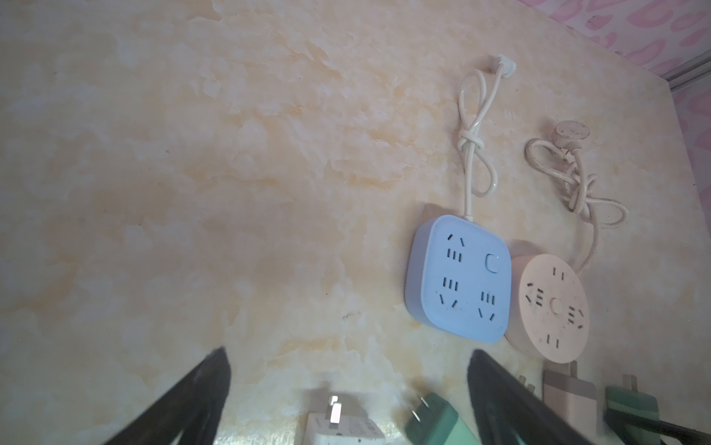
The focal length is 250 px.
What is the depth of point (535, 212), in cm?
31.6
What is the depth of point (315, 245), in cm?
22.0
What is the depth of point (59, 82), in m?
0.186
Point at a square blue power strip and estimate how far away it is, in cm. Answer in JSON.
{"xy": [457, 284], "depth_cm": 22.2}
